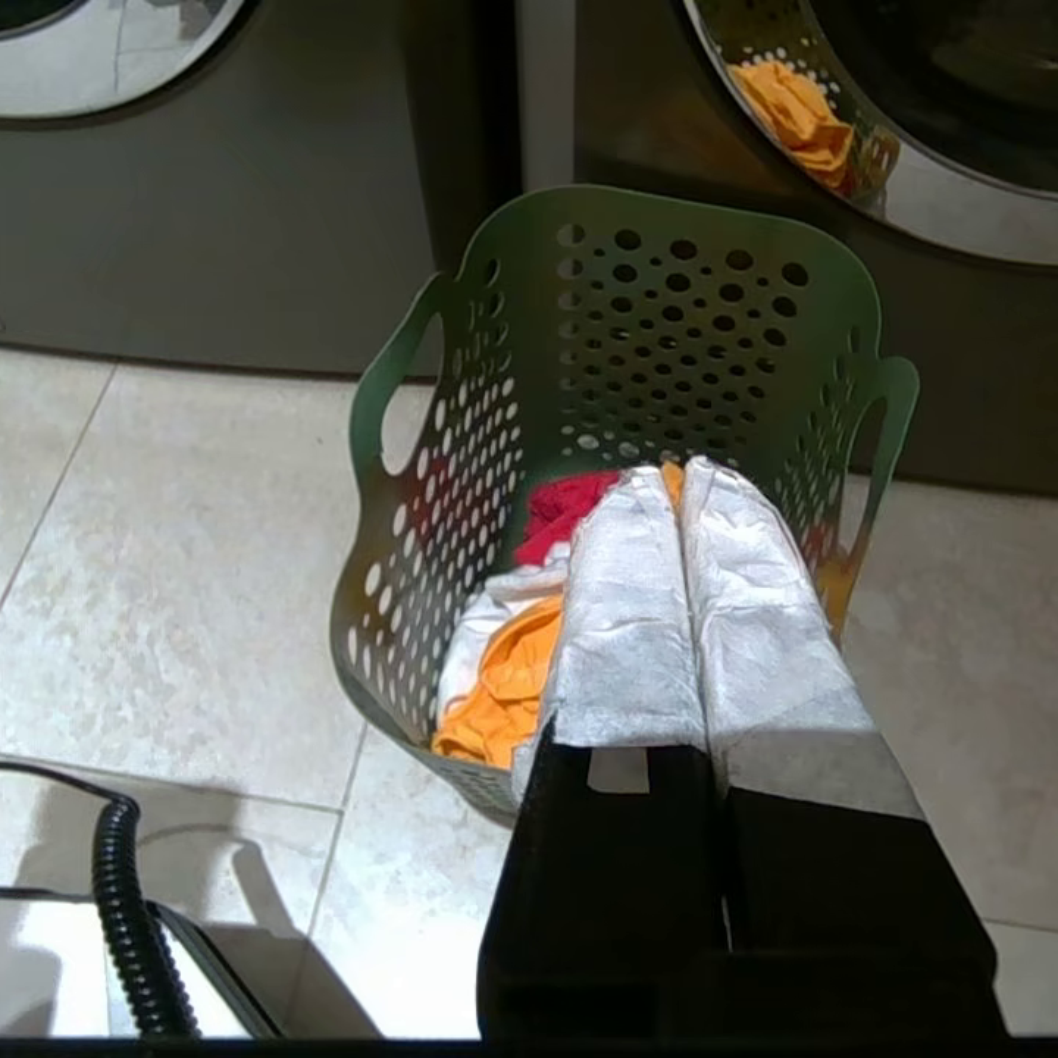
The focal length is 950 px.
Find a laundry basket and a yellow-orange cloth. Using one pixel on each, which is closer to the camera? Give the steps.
Laundry basket: pixel (661, 321), depth ≈ 72.7 cm
Yellow-orange cloth: pixel (786, 97), depth ≈ 56.3 cm
Compare the depths: 56.3 < 72.7
Answer: yellow-orange cloth
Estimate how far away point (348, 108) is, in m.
0.651
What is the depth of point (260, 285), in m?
0.807
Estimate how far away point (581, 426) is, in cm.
83.7
